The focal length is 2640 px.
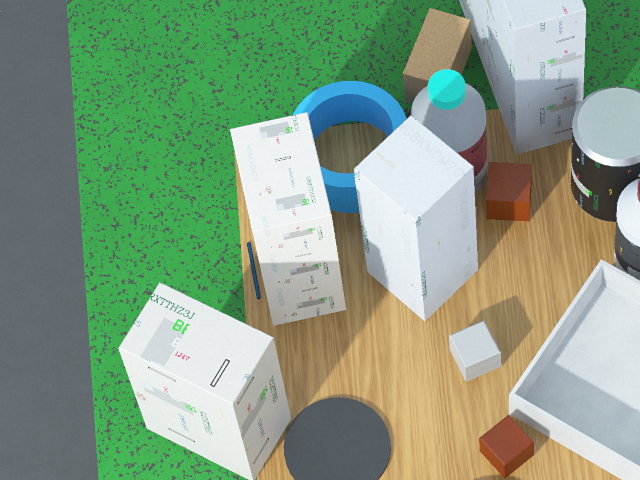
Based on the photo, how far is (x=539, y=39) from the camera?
2084 millimetres

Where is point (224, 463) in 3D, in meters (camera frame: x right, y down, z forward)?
(-0.077, 0.181, 2.133)

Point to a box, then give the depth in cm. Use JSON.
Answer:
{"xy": [206, 381], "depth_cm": 199.6}

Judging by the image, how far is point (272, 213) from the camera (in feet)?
6.696

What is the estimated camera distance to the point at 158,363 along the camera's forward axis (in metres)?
2.006

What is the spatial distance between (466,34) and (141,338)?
0.435 metres

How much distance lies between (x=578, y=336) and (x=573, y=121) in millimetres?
178

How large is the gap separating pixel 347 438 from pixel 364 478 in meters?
0.038

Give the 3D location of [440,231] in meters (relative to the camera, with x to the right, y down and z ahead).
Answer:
(0.095, -0.007, 2.074)

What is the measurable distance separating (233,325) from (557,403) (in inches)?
11.70

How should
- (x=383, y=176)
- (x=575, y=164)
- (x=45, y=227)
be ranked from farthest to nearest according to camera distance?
(x=45, y=227), (x=575, y=164), (x=383, y=176)

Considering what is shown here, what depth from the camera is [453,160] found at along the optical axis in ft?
6.685

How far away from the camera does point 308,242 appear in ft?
6.794

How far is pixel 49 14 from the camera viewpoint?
3.269 m

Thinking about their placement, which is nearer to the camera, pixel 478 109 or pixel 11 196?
pixel 478 109

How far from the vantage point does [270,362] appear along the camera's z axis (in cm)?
203.2

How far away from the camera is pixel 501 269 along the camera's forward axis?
2.203m
